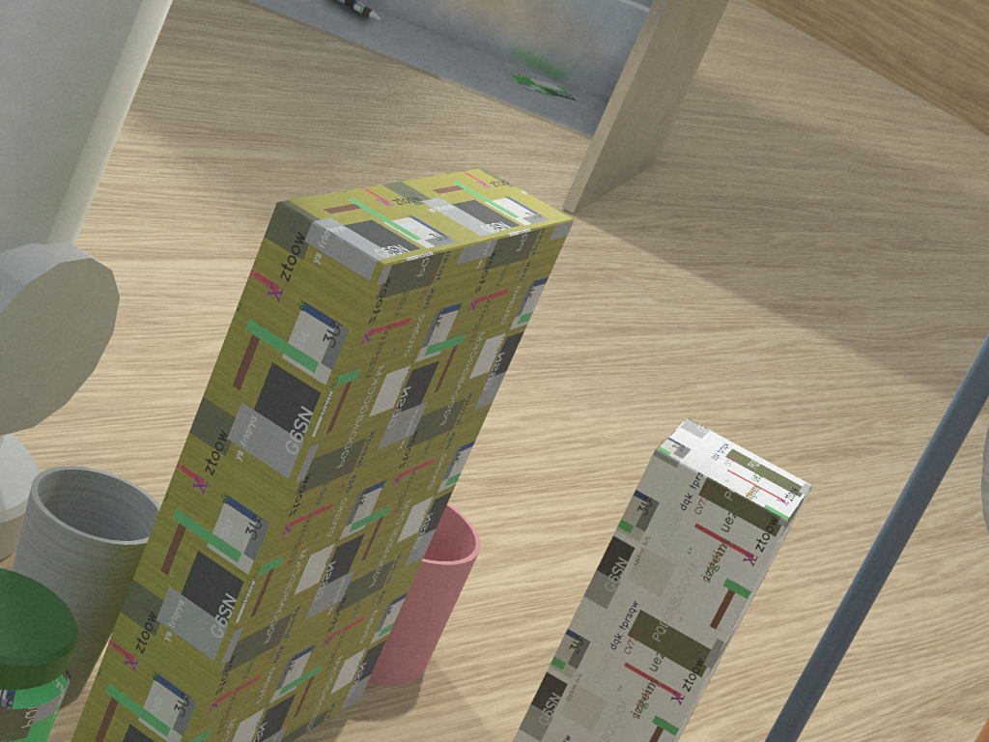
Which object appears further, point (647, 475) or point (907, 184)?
point (907, 184)

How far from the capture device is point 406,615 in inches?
40.73

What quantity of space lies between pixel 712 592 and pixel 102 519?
1.034 feet

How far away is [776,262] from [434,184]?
1.360 m

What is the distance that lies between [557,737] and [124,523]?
0.897 ft

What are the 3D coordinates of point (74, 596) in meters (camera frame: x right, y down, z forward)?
(-0.197, 0.106, 0.884)

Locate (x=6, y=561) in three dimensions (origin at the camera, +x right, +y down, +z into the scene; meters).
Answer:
(-0.263, 0.103, 1.015)

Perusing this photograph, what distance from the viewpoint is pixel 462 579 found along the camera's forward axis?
104.8 centimetres

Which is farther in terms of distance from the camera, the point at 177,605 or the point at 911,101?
the point at 911,101

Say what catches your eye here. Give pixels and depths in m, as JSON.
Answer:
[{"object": "box", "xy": [323, 457], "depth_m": 0.809}]

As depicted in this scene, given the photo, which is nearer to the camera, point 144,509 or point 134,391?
point 144,509

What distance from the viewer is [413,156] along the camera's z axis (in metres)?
1.998

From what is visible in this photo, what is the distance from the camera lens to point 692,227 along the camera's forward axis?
2.186 meters

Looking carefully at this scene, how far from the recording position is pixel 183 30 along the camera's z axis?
6.817ft

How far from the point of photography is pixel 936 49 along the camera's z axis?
3728 mm

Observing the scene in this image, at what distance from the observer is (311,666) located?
0.936m

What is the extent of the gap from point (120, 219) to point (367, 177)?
40.3 centimetres

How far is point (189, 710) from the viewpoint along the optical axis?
84.5 centimetres
